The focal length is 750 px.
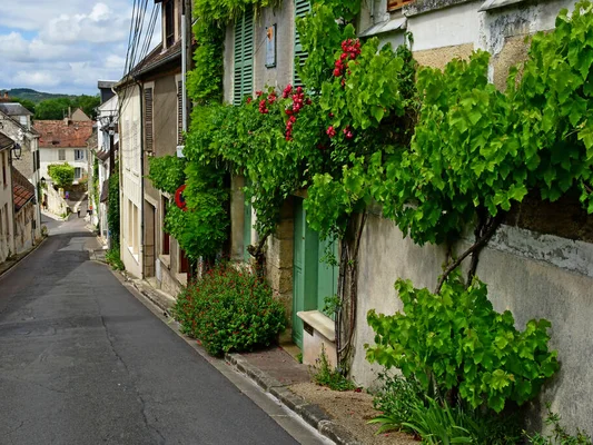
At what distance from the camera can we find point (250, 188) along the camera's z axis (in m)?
9.71

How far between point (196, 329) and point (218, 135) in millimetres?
2773

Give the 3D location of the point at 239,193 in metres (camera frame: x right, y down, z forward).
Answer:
(-0.94, -0.49, 12.34)

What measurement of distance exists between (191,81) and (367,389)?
6.98 m

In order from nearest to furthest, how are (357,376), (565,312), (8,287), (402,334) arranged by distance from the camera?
(565,312) → (402,334) → (357,376) → (8,287)

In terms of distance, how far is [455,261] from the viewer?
5593mm

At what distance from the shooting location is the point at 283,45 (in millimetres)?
9766

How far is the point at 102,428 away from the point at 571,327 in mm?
4449

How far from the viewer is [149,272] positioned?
22550 millimetres

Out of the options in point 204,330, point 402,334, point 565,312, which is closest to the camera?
point 565,312

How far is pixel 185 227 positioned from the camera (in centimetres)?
1225

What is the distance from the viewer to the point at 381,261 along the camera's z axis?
6.98 m

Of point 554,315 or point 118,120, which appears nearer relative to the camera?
point 554,315

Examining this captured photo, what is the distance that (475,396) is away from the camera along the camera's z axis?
4.78 metres

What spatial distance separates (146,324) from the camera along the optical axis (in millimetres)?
13322

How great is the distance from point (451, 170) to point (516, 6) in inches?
47.8

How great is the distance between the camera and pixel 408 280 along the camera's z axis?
5628 millimetres

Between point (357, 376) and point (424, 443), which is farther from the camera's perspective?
point (357, 376)

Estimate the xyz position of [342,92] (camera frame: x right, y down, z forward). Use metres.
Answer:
(0.40, -1.12, 6.48)

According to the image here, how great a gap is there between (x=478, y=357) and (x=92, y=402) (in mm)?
4684

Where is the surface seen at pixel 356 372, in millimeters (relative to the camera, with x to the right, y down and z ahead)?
(609, 1517, 7574)

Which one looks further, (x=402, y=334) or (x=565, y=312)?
(x=402, y=334)

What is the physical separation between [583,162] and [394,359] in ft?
6.92
